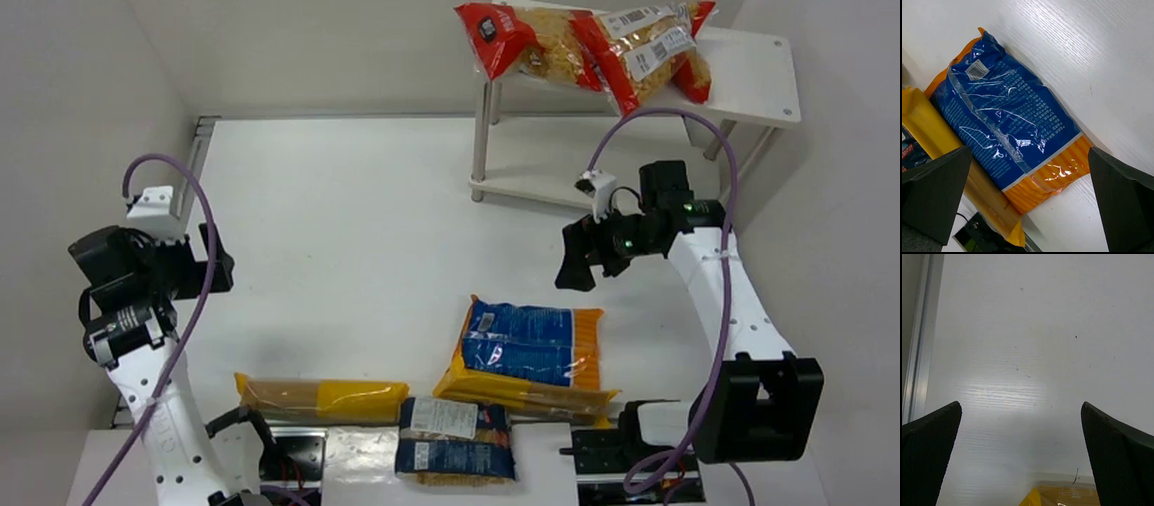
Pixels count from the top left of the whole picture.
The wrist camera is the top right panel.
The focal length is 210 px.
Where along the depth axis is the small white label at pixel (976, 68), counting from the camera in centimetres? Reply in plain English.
I'd estimate 28.2 centimeters.
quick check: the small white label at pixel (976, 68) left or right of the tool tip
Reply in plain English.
Left, I think.
